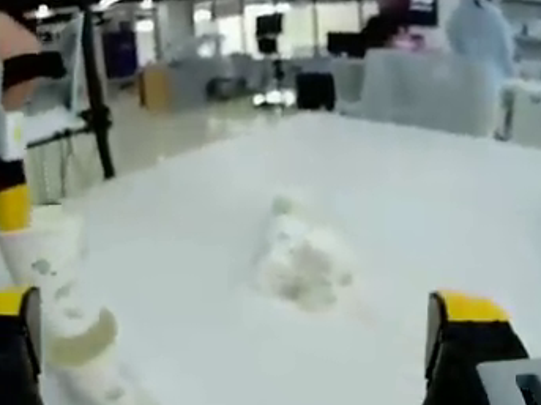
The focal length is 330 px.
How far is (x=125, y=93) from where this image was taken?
503.1 centimetres

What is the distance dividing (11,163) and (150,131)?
4222mm

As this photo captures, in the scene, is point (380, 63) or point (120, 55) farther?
point (120, 55)

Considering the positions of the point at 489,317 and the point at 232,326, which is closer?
the point at 489,317

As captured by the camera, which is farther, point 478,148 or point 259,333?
point 478,148

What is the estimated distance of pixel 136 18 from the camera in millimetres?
4582

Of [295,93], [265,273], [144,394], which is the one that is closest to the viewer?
[144,394]

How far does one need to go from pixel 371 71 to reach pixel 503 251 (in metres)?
0.89

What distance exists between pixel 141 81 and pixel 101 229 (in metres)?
4.93

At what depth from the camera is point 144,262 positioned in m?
0.46

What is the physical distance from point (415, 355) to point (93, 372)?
291 mm

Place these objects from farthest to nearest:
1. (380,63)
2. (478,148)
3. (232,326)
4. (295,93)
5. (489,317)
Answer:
1. (295,93)
2. (380,63)
3. (478,148)
4. (232,326)
5. (489,317)

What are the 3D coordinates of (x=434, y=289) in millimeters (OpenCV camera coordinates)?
(208, 116, 381)

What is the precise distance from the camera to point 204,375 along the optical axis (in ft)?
0.95

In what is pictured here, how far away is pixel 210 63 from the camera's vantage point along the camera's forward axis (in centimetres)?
481.7

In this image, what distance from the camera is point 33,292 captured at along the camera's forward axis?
0.308 ft

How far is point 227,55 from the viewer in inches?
192.61

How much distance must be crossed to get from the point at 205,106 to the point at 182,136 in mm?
1500

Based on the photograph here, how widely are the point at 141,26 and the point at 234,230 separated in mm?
5486

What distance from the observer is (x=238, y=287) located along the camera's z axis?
41.1cm

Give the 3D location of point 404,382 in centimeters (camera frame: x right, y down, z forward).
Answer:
(13.0, 17.5, 26.9)

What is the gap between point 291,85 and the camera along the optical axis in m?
4.92

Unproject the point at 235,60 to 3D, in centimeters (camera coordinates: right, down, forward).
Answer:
(-51.7, -221.3, 489.2)
